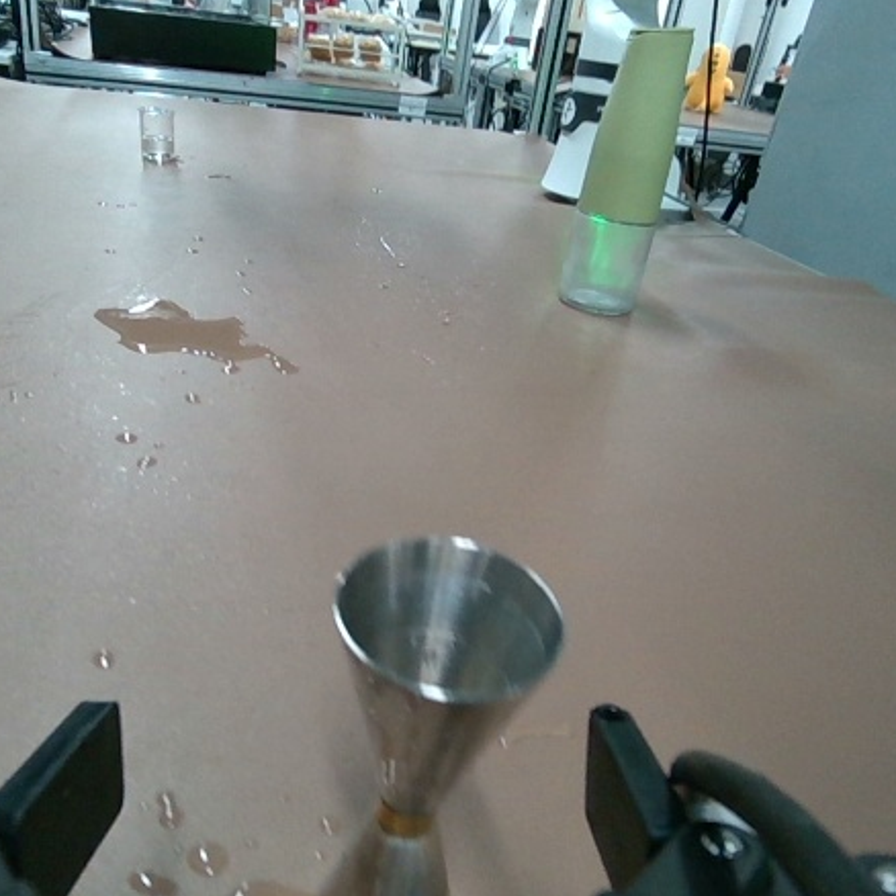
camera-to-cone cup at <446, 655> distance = 180 millimetres
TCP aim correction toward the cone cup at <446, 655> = right 20 millimetres / up 14 millimetres
